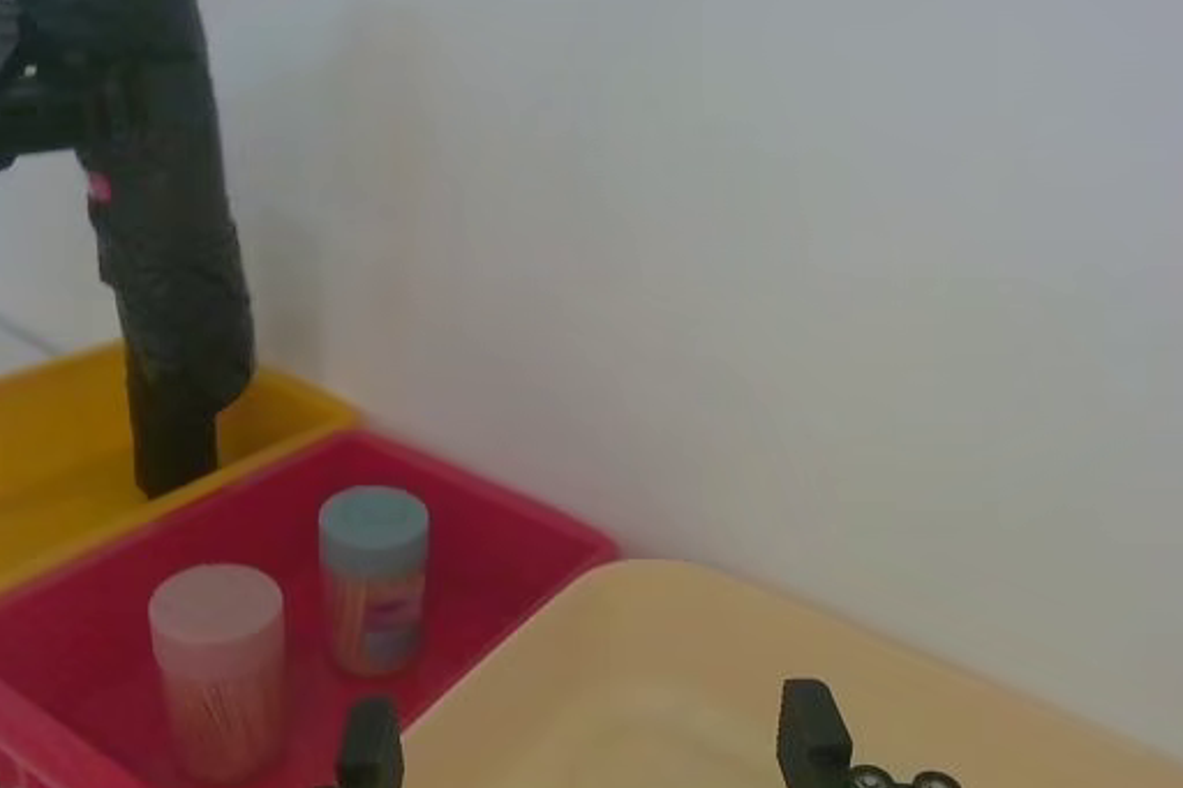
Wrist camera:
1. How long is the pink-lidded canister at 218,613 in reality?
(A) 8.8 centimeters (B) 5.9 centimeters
(A)
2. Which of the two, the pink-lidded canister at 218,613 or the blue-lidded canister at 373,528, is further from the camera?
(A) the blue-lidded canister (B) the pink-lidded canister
(A)
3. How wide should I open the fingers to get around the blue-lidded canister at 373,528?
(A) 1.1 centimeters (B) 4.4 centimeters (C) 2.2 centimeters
(B)
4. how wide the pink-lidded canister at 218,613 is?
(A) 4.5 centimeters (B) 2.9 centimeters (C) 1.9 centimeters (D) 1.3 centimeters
(A)
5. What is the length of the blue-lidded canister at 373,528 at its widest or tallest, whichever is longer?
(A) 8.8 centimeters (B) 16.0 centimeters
(A)
